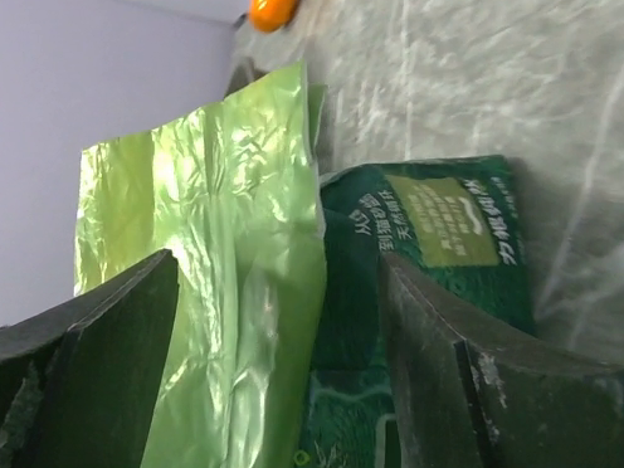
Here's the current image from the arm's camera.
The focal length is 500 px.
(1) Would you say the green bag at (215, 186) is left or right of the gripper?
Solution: left
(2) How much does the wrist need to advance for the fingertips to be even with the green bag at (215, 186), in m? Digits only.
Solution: 0.023
